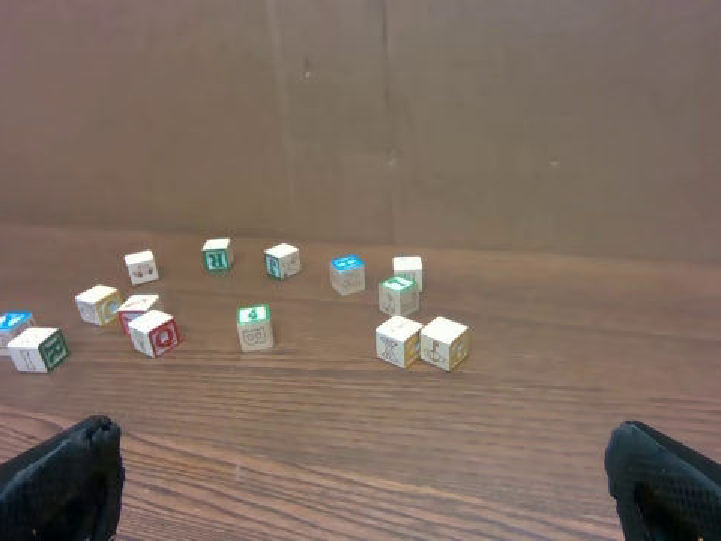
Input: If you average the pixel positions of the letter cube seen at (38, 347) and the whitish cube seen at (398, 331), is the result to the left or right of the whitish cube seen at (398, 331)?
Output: Left
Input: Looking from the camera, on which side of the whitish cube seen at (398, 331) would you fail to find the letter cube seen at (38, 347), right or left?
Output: Right
